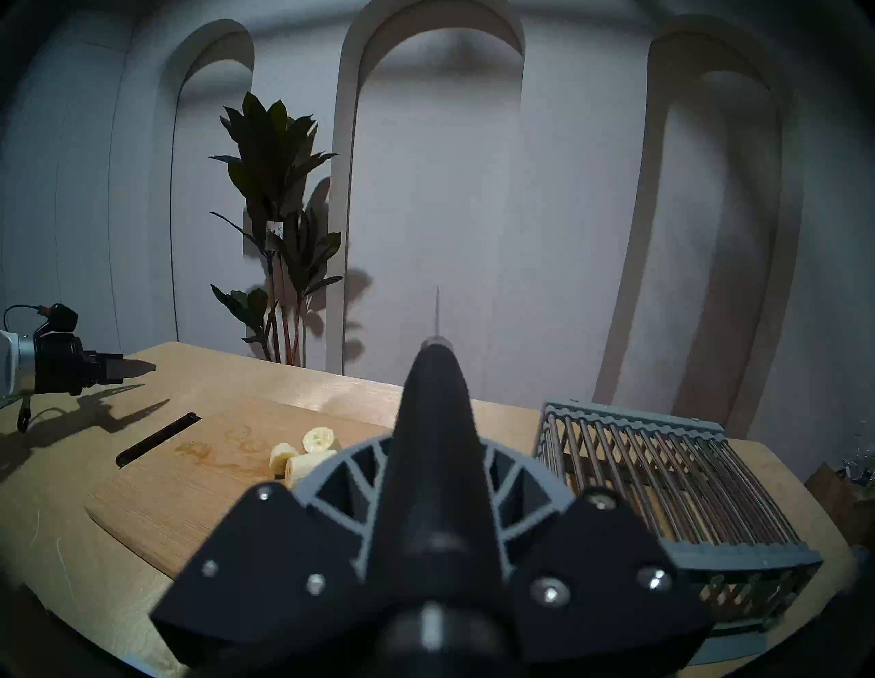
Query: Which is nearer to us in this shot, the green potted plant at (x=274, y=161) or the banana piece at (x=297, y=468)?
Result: the banana piece
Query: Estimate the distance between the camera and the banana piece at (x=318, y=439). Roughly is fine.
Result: around 34 cm
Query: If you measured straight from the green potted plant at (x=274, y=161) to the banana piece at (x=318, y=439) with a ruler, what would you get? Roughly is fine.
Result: around 134 cm
